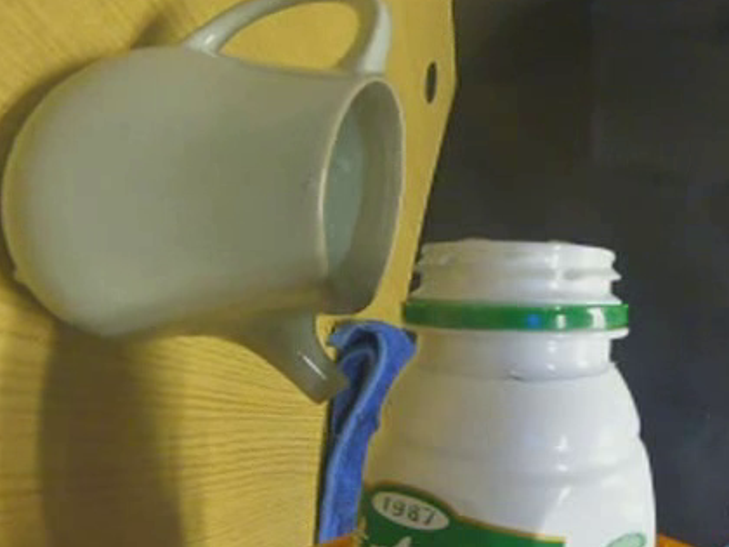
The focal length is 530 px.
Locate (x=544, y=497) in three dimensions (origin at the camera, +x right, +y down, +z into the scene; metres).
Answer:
(0.028, 0.040, 0.073)

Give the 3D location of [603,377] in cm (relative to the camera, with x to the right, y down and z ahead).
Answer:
(4.2, 2.0, 8.4)

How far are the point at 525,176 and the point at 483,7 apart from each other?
270 mm

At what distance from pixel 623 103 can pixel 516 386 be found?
62.3cm

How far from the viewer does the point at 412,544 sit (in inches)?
3.10

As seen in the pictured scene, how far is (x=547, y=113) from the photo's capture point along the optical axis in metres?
0.594

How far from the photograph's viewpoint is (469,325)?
84 millimetres

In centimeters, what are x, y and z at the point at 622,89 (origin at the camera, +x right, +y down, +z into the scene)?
(30.1, -27.9, 56.0)

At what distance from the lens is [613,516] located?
0.244 feet

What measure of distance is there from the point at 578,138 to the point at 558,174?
2.41 inches

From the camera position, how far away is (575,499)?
73 millimetres

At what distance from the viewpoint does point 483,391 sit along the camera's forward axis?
0.270 ft

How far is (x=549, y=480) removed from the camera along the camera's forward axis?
74 millimetres

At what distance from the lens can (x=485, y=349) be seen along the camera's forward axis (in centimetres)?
8.3

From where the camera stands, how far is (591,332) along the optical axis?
3.24 inches

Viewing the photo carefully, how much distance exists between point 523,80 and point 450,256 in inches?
23.40
